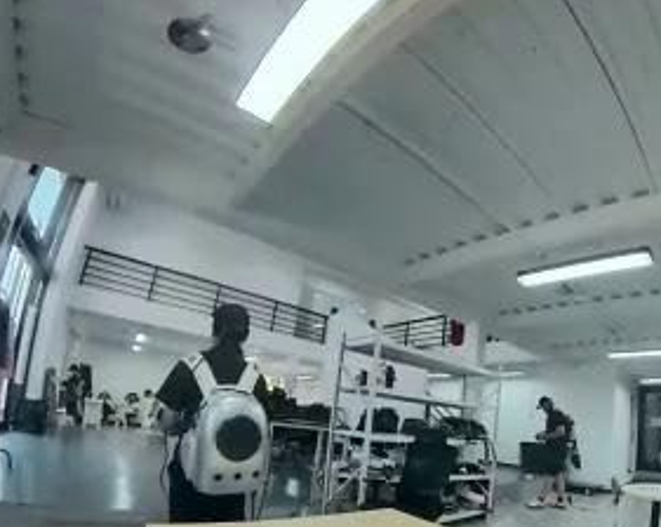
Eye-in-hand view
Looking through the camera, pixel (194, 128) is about 2599 mm away.
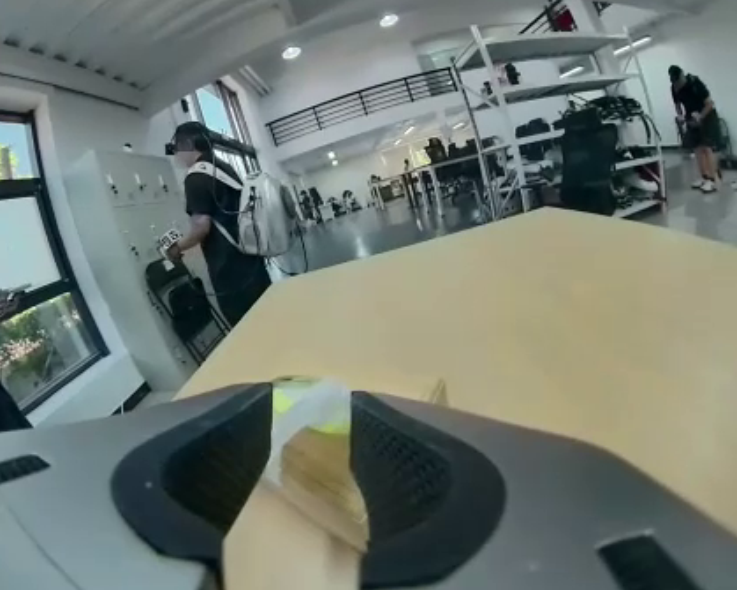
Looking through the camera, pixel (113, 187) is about 1170 mm away.
